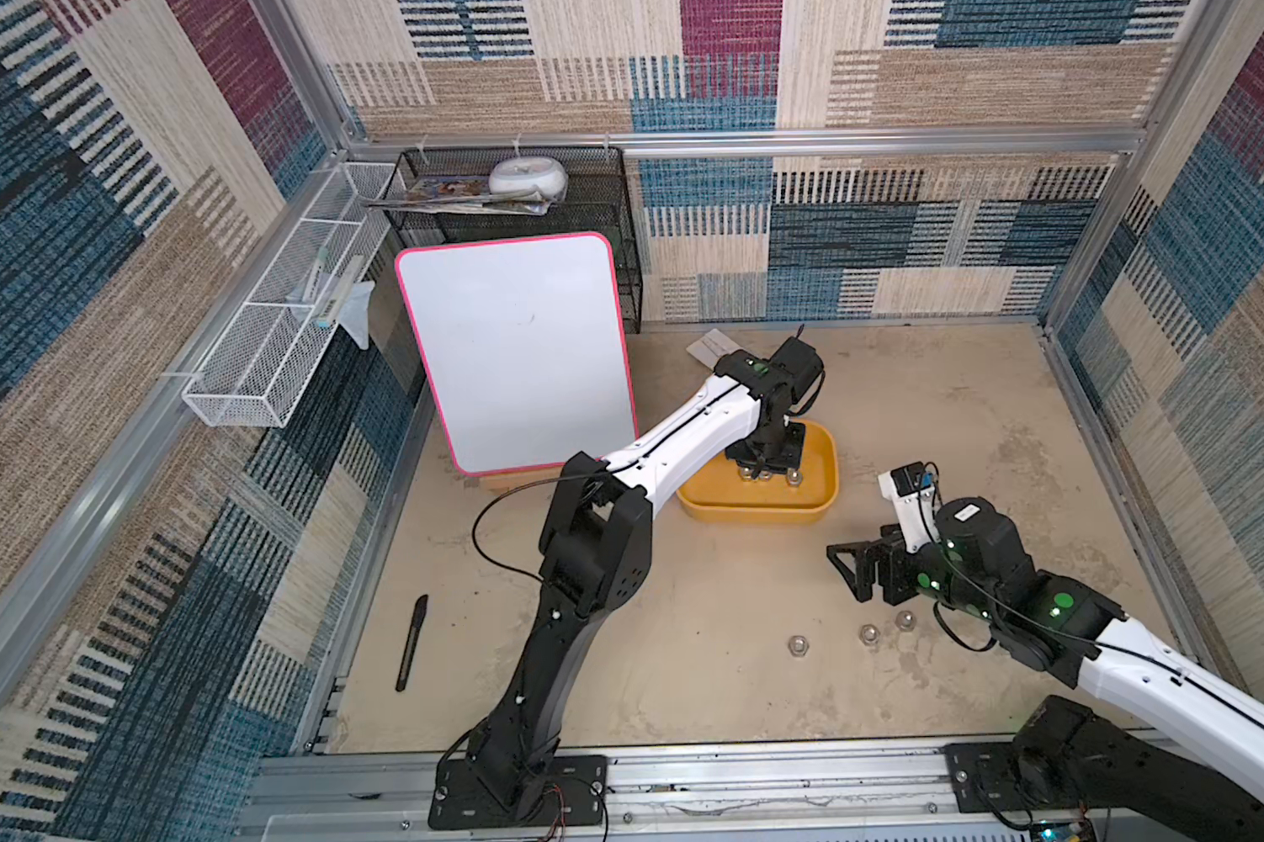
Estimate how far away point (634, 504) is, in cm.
55.0
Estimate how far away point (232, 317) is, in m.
0.702
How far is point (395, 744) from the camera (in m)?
0.790
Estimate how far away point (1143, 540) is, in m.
0.995
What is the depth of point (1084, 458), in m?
1.052
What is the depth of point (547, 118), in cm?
93.8
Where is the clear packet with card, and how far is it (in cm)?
(709, 350), 118.0 cm
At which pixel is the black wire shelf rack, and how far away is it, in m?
(598, 176), 0.971 m
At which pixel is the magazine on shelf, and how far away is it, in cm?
(450, 193), 93.4 cm
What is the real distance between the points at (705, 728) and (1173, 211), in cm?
97.2
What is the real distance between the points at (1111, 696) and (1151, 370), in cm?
64.8
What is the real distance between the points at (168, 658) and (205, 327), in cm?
34.4
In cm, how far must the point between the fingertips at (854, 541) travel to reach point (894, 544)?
10.5
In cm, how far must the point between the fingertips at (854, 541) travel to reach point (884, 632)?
17.0
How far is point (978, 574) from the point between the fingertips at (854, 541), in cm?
20.6
